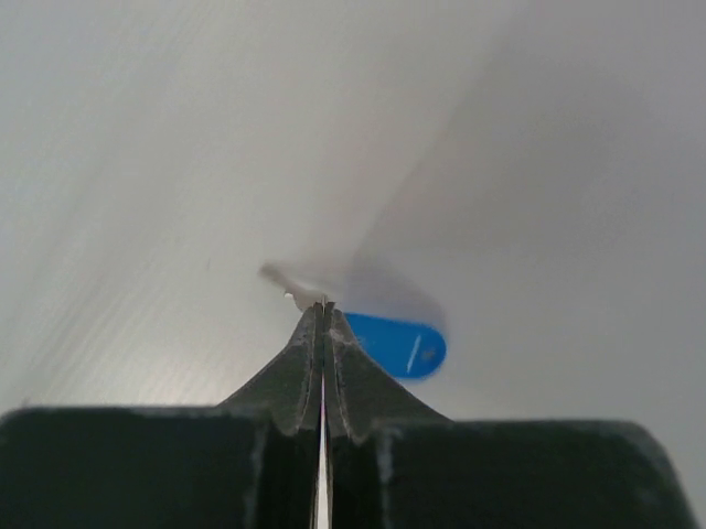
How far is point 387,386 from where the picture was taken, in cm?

9 cm

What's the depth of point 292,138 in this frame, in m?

0.17 m

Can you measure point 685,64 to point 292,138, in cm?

14 cm

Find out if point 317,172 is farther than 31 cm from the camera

No

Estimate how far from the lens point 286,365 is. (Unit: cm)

10 cm

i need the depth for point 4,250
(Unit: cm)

17 cm

